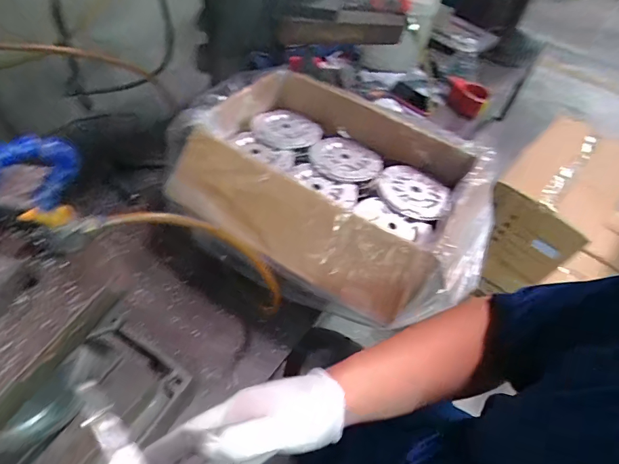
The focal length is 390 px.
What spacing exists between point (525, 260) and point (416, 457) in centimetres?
82.8

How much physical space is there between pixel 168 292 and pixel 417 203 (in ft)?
1.543

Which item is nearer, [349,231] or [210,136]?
[349,231]

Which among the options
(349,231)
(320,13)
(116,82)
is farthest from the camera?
(116,82)

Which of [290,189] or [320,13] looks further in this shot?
[320,13]

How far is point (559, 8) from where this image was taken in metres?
2.031

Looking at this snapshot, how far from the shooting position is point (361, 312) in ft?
1.863

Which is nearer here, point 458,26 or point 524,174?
point 524,174

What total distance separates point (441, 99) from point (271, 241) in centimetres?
82.3

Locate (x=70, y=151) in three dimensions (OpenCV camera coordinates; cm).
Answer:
(-17.3, -5.8, 28.3)

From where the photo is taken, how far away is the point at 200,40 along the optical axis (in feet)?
2.920

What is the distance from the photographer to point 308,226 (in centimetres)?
56.0

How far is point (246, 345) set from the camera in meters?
0.661

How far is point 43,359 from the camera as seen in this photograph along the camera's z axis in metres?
0.318

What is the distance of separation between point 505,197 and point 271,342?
2.205 ft

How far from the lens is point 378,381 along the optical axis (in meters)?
0.352

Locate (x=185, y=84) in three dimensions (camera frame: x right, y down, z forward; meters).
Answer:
(-0.304, -0.360, 0.953)

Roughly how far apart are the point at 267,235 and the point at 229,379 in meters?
0.243

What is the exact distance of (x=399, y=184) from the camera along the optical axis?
0.702 metres

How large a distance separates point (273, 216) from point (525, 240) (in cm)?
72.2

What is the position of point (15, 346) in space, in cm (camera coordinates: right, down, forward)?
(-23.7, 9.3, 31.5)

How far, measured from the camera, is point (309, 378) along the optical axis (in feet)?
1.058

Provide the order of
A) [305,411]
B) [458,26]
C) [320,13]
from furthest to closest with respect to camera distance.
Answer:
[458,26]
[320,13]
[305,411]
